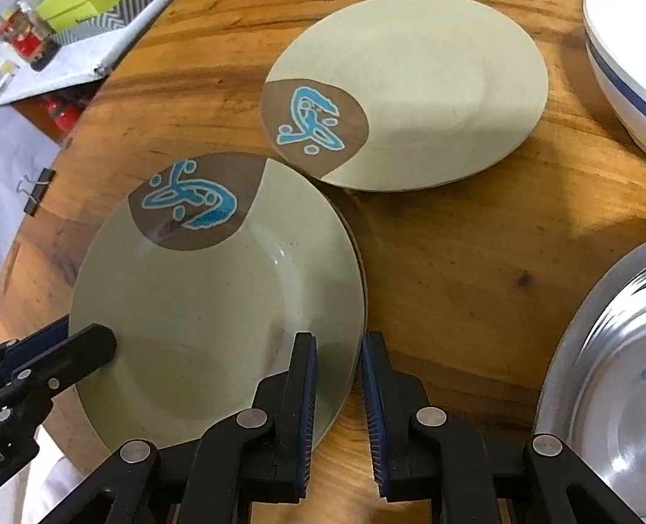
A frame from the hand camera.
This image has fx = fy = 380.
Give me the range from the camera to point (271,92).
193mm.
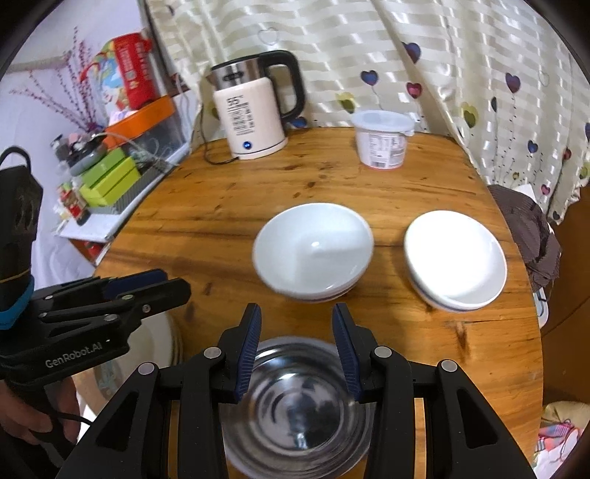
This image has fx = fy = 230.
Give me the range from the camera to the smaller bowl located at (455,259).
198mm.
